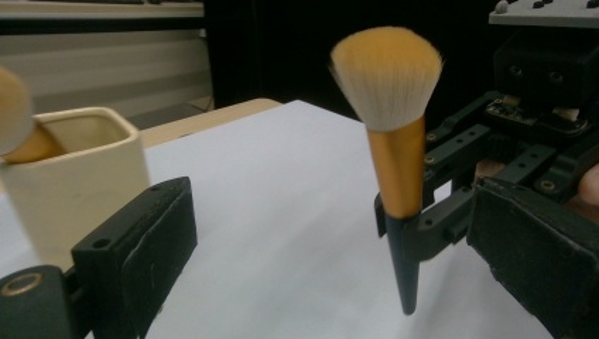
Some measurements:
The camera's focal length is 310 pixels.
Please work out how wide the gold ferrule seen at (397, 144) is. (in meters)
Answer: approximately 0.018 meters
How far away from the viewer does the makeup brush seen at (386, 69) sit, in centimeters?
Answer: approximately 9.3 centimeters
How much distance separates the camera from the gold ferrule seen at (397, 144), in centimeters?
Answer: approximately 11.0 centimeters
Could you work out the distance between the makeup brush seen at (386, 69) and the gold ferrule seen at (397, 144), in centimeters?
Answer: approximately 2.9 centimeters
